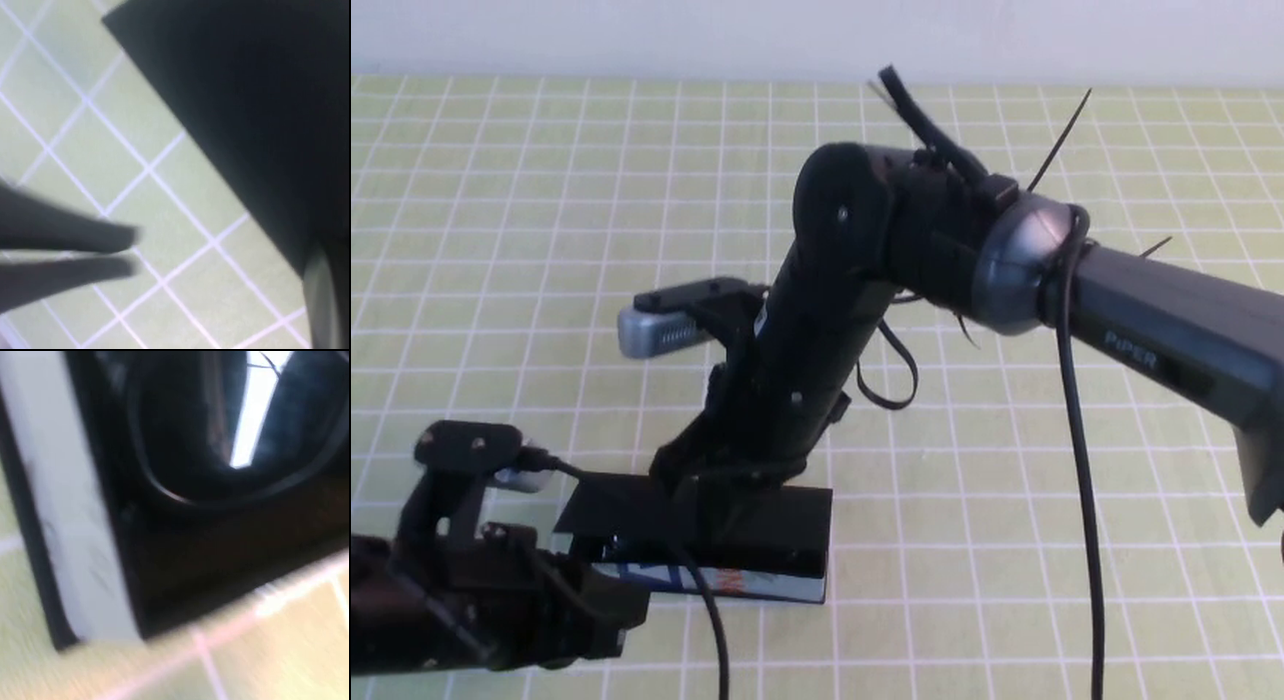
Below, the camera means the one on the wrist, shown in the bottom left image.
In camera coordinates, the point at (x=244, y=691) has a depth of 18.4 cm.
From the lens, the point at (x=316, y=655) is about 19.7 cm away.
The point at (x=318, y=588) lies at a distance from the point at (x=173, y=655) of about 6.5 cm.
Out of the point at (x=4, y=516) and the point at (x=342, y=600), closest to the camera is the point at (x=4, y=516).
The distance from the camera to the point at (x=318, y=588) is 20.0 cm.
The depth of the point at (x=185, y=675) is 17.7 cm.
